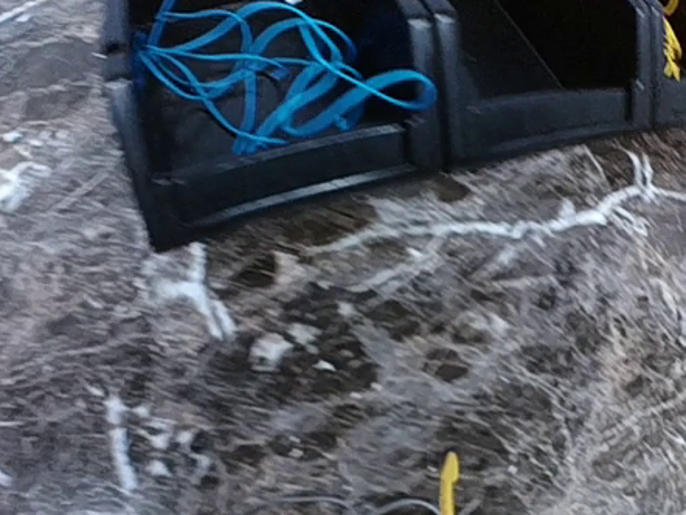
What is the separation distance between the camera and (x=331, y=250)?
22.7 cm

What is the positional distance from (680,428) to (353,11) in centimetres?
24.4

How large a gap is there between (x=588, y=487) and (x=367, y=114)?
17.7 cm

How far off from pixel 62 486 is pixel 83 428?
0.081ft

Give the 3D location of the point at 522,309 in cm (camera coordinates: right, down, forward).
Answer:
(7.7, 2.2, 22.0)

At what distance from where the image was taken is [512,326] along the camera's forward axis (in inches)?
8.48

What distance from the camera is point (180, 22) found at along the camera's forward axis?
0.28 m

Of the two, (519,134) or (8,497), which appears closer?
(8,497)

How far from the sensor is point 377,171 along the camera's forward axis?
0.684ft

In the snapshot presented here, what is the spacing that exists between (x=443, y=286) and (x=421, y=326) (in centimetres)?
2.1

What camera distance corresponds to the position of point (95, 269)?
216 millimetres

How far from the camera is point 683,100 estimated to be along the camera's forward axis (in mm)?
239

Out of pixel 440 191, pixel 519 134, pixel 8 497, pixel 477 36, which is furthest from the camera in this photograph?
pixel 477 36

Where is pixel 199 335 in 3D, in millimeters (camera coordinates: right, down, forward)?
(-57, 31, 206)

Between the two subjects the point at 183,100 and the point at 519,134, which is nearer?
the point at 519,134

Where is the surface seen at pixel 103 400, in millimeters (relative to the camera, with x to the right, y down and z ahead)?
(-95, 55, 191)

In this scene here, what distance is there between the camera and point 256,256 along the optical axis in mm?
223

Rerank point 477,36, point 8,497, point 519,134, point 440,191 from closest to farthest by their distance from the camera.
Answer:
point 8,497 → point 519,134 → point 440,191 → point 477,36

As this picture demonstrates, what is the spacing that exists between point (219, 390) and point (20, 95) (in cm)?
21.0

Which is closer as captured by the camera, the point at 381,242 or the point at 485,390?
the point at 485,390

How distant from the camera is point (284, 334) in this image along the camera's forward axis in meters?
0.21

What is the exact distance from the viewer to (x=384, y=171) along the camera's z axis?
208mm

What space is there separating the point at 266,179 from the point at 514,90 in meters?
0.16
